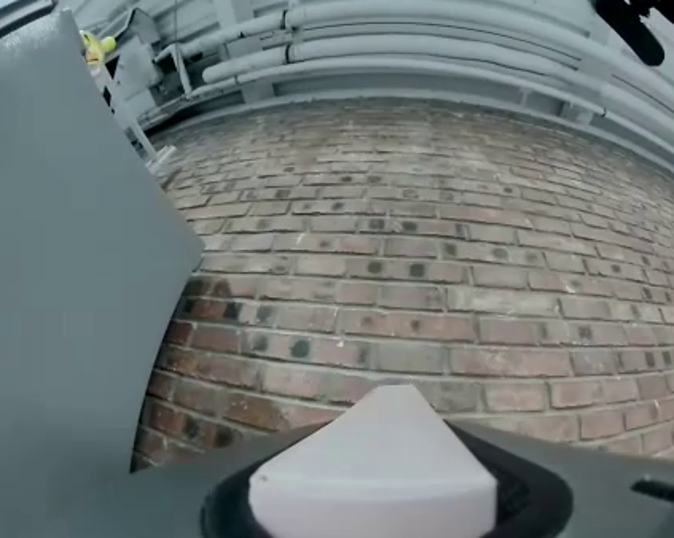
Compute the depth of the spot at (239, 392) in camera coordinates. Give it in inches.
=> 14.7 in
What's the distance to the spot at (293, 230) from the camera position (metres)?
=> 0.572 m
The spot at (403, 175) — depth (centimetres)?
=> 63.4 cm
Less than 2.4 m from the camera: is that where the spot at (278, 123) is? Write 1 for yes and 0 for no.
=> 1
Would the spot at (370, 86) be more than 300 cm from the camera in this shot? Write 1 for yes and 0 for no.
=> 0
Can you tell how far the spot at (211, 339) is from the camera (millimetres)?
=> 442 mm
